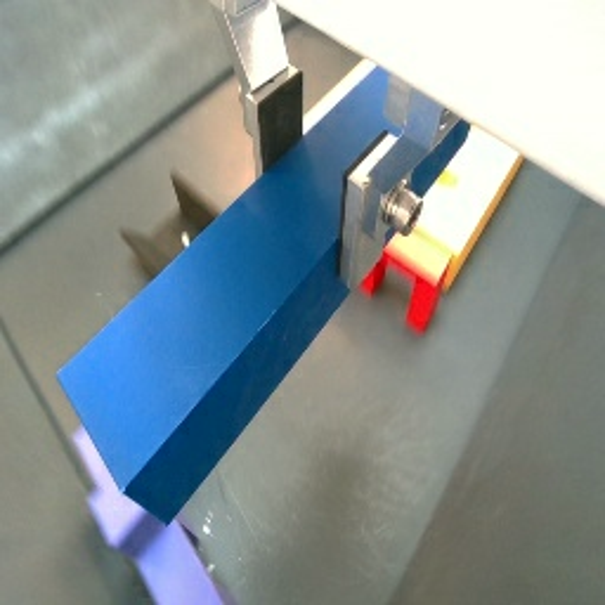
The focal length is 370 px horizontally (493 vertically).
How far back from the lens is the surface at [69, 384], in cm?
approximately 10.4 cm

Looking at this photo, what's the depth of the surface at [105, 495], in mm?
approximately 231 mm

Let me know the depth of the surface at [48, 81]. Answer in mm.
approximately 501 mm

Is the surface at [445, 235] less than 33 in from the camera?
yes

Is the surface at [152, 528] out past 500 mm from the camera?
no

